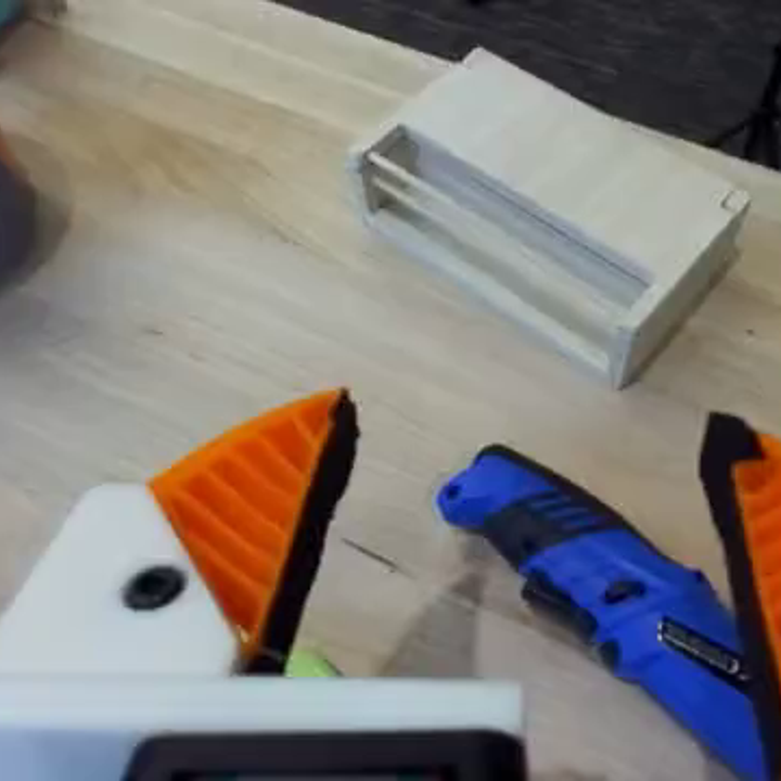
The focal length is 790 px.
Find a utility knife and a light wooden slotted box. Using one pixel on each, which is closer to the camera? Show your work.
Utility knife: at (599, 586), depth ≈ 32.0 cm
Light wooden slotted box: at (545, 207), depth ≈ 40.0 cm
Compare the depths: 32.0 < 40.0
Answer: utility knife
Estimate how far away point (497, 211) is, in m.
0.423
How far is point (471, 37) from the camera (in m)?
1.898
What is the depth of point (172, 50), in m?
0.537
